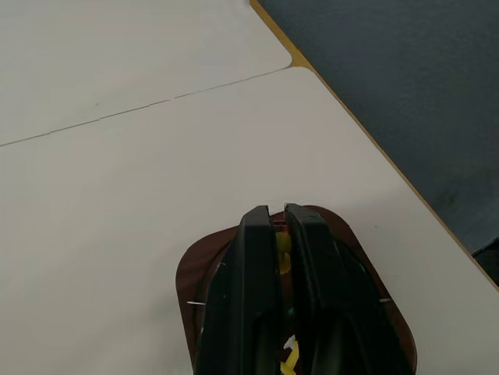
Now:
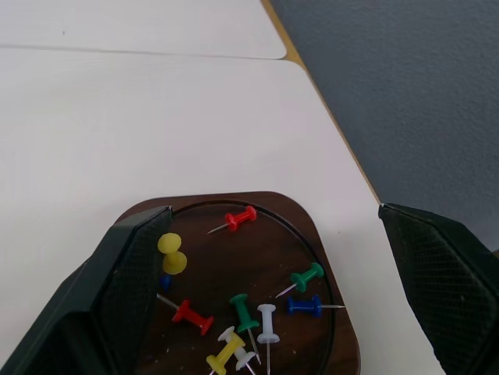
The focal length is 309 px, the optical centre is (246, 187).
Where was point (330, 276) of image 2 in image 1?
[373, 271]
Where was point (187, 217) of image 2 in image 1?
hidden
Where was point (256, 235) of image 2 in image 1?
hidden
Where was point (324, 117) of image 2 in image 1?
[343, 112]
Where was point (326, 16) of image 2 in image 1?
out of view
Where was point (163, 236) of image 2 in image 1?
on the gripper
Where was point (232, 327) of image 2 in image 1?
[292, 336]
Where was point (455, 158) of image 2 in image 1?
out of view
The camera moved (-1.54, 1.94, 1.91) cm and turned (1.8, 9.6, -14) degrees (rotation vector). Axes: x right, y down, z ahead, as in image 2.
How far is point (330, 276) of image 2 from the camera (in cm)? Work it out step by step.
Match in image 1: (373, 271)
Lens distortion: small
Without the rotation = (373, 271) rotated by (-1.8, -9.6, 14) degrees = (293, 298)
Parallax in x = 293 - 330 = -37 px
Pixels from centre = 293 - 246 = 47 px
Depth = (focal length × move right - pixels from centre × move ahead) / parallax = (309 × (-1.54) - 47 × 1.91) / (-37) = (-475.86 - 89.77) / (-37) = -565.63 / (-37) = 15.3 cm
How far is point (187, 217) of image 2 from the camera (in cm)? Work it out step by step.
Match in image 1: hidden, so can't triangulate
Depth by eye ≈ 15.7 cm
